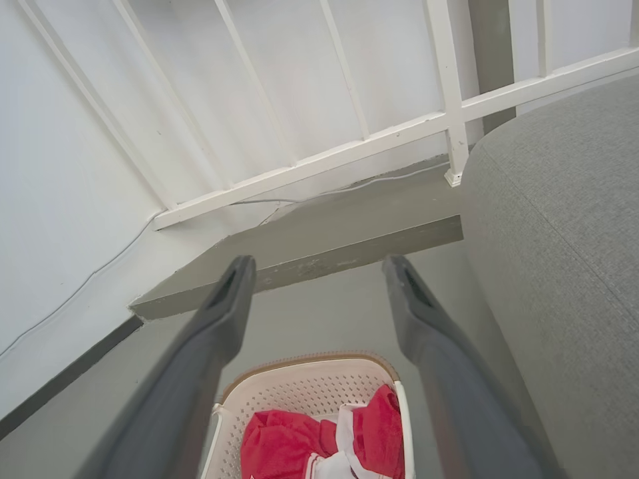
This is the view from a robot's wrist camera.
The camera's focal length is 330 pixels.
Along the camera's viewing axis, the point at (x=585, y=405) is 24.1 cm out.
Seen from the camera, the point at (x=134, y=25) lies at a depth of 65.6 cm.
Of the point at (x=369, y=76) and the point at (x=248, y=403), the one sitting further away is the point at (x=369, y=76).
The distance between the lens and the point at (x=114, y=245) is 88.4 cm.
